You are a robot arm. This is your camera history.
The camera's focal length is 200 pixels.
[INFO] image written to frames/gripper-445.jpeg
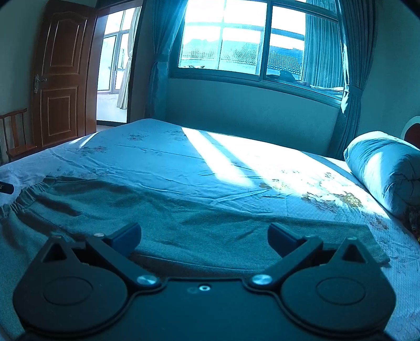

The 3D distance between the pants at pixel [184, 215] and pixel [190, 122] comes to 141.2 cm.
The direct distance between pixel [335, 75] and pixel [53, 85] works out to 292.7 cm.
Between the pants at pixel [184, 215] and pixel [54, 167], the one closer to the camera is the pants at pixel [184, 215].
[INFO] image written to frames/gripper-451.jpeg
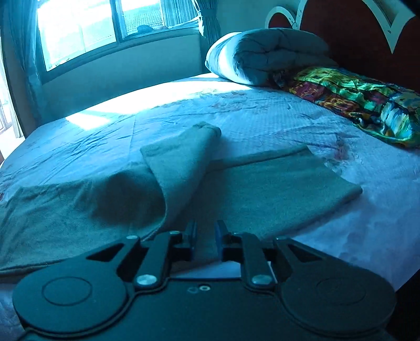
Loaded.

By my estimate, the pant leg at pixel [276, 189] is 22.6 cm from the camera.
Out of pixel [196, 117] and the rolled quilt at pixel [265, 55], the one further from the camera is the rolled quilt at pixel [265, 55].
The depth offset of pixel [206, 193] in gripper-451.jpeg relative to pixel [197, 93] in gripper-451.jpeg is -47.5 cm.
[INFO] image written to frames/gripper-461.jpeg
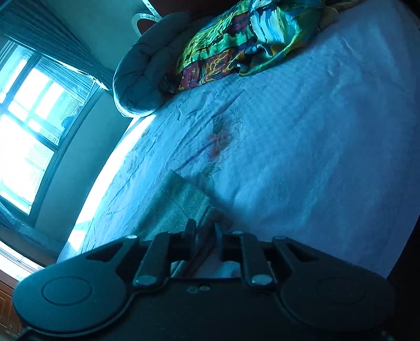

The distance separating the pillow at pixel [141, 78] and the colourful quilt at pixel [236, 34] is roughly 45.7 cm.
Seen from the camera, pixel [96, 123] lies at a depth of 155.2 cm.
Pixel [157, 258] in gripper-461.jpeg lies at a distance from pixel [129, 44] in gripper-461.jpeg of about 185.9 cm.
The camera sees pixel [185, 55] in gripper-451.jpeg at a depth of 152.6 cm.
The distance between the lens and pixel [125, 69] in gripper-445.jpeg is 310.6 cm.
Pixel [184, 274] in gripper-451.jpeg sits 15.1 cm from the camera.
